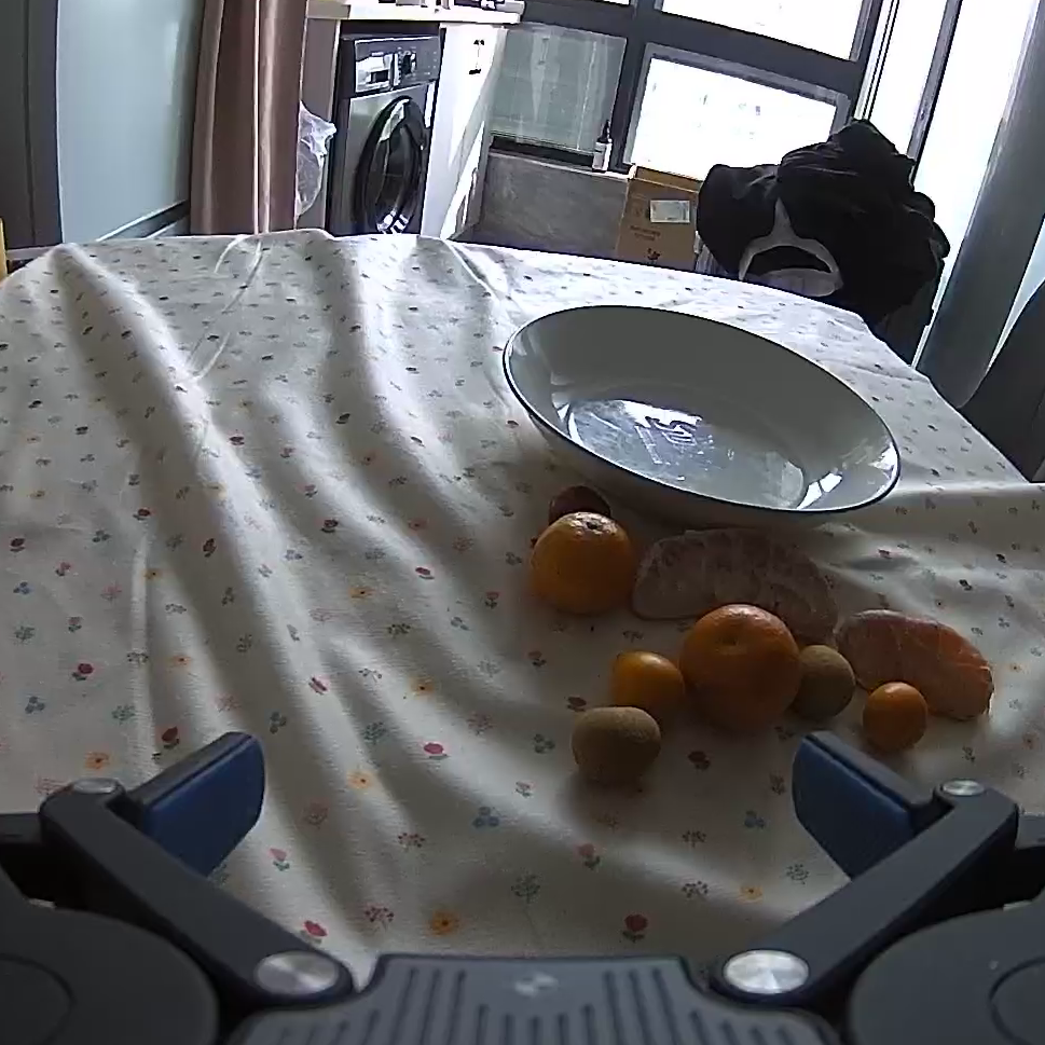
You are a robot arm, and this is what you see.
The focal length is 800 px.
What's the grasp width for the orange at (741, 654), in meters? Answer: About 0.039m, judging by the image.
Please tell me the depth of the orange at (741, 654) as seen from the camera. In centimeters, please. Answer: Looks like 25.7cm.
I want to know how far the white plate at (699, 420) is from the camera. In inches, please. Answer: Close to 17.2in.
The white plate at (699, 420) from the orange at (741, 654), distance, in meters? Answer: Roughly 0.211m in a straight line.
